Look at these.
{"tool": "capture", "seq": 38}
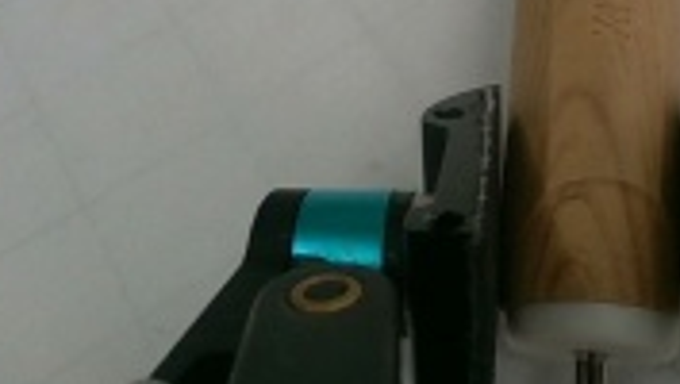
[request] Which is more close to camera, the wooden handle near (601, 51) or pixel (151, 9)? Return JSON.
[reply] {"value": "wooden handle near (601, 51)"}
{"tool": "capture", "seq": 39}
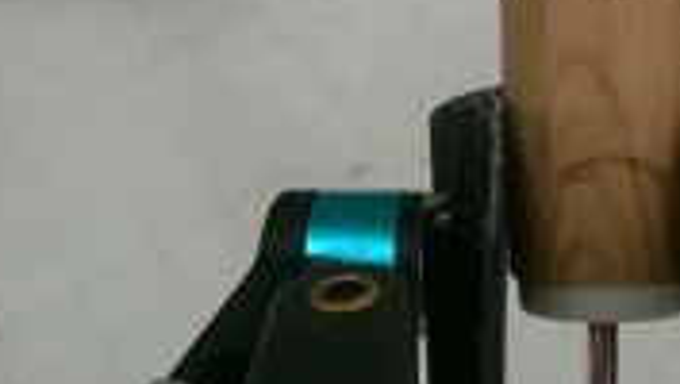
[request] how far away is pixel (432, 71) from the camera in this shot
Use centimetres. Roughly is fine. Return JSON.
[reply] {"value_cm": 29}
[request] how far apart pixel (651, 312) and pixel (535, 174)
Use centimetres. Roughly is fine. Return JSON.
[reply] {"value_cm": 2}
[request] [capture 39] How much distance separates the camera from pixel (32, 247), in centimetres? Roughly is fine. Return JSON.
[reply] {"value_cm": 28}
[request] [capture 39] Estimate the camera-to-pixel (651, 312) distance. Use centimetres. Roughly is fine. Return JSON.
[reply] {"value_cm": 9}
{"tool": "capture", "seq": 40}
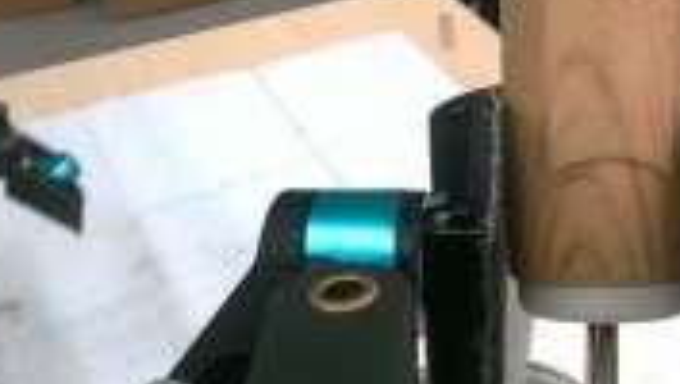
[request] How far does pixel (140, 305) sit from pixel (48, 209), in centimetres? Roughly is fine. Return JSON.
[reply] {"value_cm": 12}
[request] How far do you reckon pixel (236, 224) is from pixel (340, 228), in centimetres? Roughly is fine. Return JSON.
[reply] {"value_cm": 47}
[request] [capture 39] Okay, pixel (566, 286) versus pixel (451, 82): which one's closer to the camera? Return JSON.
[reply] {"value": "pixel (566, 286)"}
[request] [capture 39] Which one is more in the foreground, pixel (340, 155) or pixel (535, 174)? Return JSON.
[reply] {"value": "pixel (535, 174)"}
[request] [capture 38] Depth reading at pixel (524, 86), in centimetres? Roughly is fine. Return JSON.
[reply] {"value_cm": 9}
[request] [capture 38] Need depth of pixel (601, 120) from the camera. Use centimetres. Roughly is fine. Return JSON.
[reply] {"value_cm": 9}
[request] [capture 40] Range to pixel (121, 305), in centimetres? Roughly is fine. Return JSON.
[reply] {"value_cm": 50}
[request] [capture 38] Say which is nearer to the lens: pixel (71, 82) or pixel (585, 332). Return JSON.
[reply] {"value": "pixel (585, 332)"}
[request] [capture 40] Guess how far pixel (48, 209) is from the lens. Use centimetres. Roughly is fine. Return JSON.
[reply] {"value_cm": 40}
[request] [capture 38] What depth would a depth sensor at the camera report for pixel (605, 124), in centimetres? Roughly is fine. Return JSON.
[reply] {"value_cm": 9}
